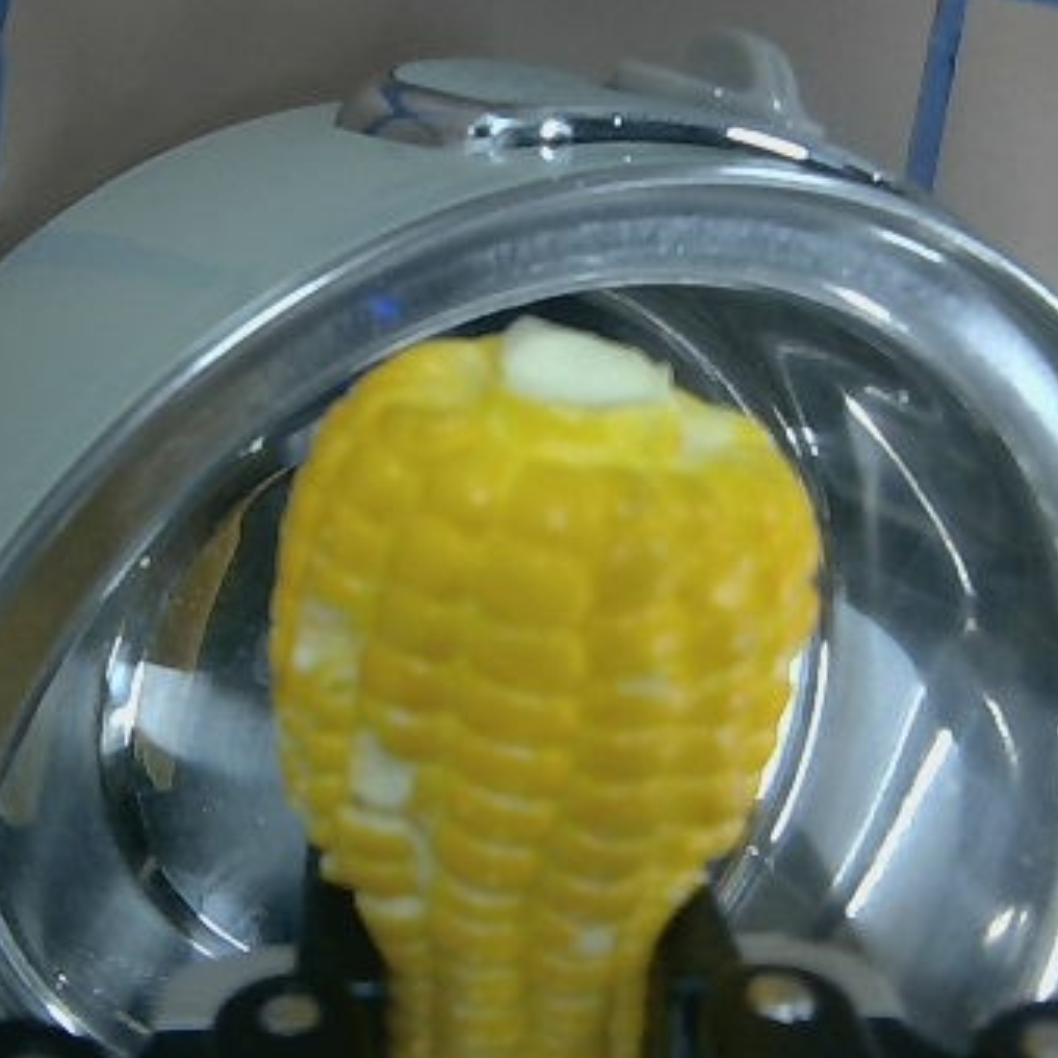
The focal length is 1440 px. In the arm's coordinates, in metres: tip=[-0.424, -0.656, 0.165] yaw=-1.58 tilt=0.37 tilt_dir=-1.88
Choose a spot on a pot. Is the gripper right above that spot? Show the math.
Pot: at (42, 553)
Spot straight below the gripper: (488, 885)
Error right in the picture ≈ -0.041 m
Error up in the picture ≈ 0.031 m
Picture right, in the arm's axes = (cos(yaw), sin(yaw)) = (cos(-1.58), sin(-1.58)) = (-0.009, -1.000)
Picture up, in the arm's axes = (-sin(yaw), cos(yaw)) = (1.000, -0.009)
Move = error right · picture right + error up · picture up = -0.041 · (-0.009, -1.000) + 0.031 · (1.000, -0.009) = (0.031, 0.041) m
Target = tip + move = (-0.424, -0.656) + (0.031, 0.041) = (-0.393, -0.615) m
Distance to move = √(0.031² + 0.041²) = 0.051 m
Lined up (within 0.02 m)? 0.051 ≥ 0.02, so no
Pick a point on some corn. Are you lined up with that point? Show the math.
Corn: at (553, 647)
Spot straight below the gripper: (488, 885)
Error right in the picture ≈ -0.009 m (measured parallel to the ground, though from here the point appears right of the landing spot)
Error up in the picture ≈ 0.042 m
Picture right, in the arm's axes = (cos(yaw), sin(yaw)) = (cos(-1.58), sin(-1.58)) = (-0.009, -1.000)
Picture up, in the arm's axes = (-sin(yaw), cos(yaw)) = (1.000, -0.009)
Move = error right · picture right + error up · picture up = -0.009 · (-0.009, -1.000) + 0.042 · (1.000, -0.009) = (0.042, 0.009) m
Target = tip + move = (-0.424, -0.656) + (0.042, 0.009) = (-0.382, -0.647) m
Distance to move = √(0.042² + 0.009²) = 0.043 m
Lined up (within 0.02 m)? 0.043 ≥ 0.02, so no
